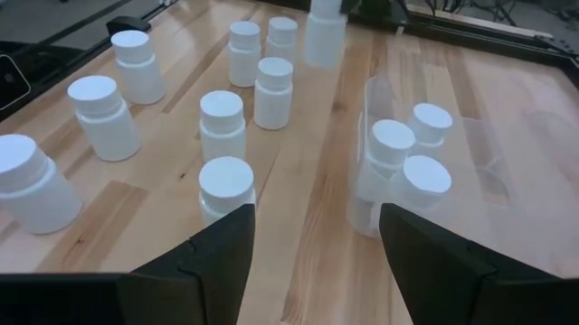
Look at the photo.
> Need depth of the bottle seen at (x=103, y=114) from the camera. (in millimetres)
240 mm.
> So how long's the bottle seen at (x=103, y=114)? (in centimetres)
7.6 cm.
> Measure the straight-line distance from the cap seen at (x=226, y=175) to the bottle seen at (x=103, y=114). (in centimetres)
13.0 cm.
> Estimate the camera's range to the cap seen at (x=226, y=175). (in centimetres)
19.4 cm.
